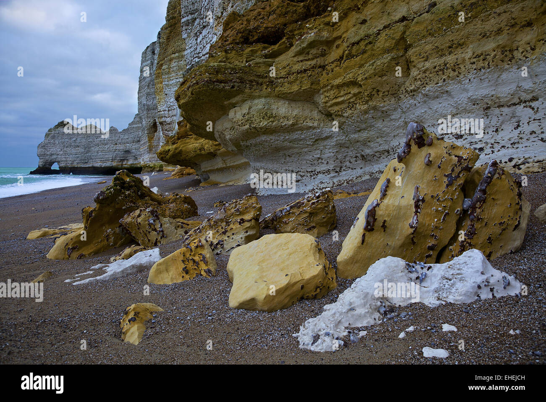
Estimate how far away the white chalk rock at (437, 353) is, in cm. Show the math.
Opposite edges: (422, 352), (448, 353)
True size ≈ 14.4 cm
Size in the image = √((448 − 422)² + (353 − 352)²) = 26 px
Focal length ≈ 290 px
Depth = focal length × true size / size in the image = 290 × 14.4 / 26 = 160.6 cm
